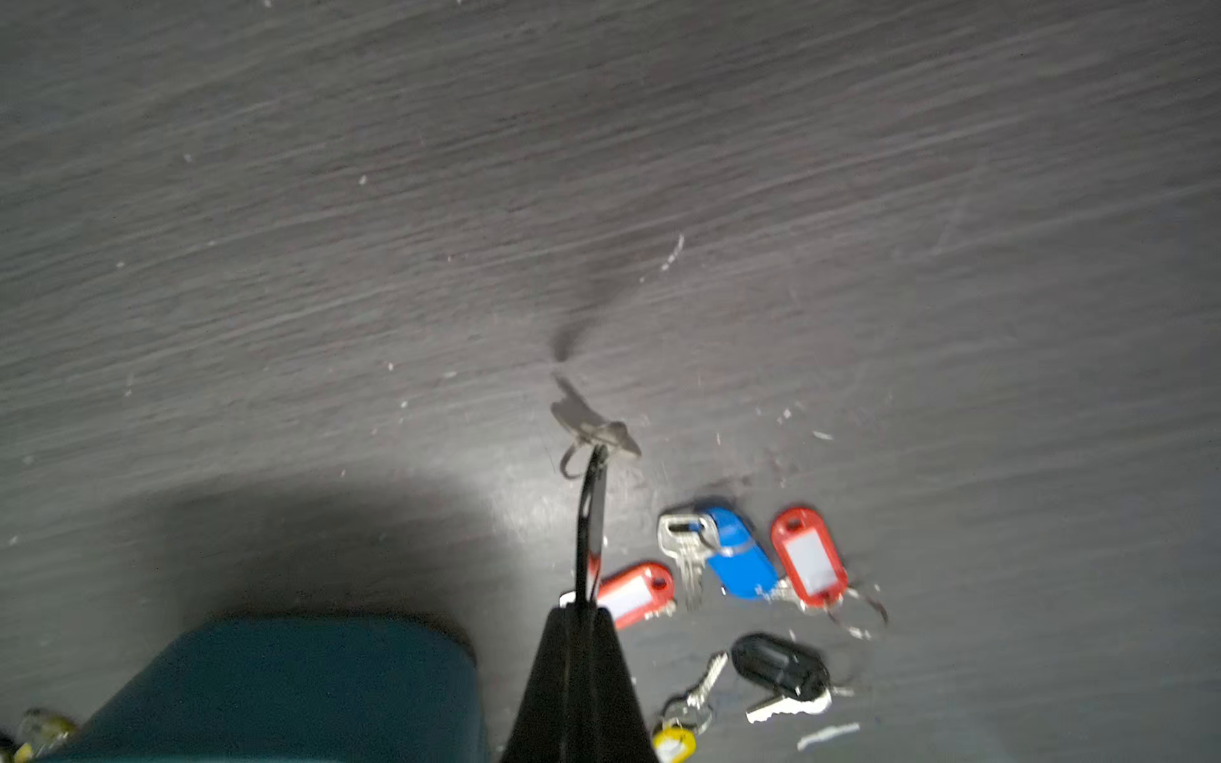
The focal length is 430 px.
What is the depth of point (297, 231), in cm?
14.4
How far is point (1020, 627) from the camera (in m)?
0.199
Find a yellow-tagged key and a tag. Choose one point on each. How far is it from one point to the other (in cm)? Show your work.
Yellow-tagged key: at (671, 737), depth: about 21.8 cm
Tag: at (803, 544), depth: about 17.9 cm
Difference across the image: about 11.6 cm
Depth difference = 21.8 - 17.9 = 3.9 cm
Distance = sqrt(difference across the image^2 + depth difference^2) = sqrt(11.6^2 + 3.9^2) = 12.2 cm
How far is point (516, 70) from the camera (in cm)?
12.8
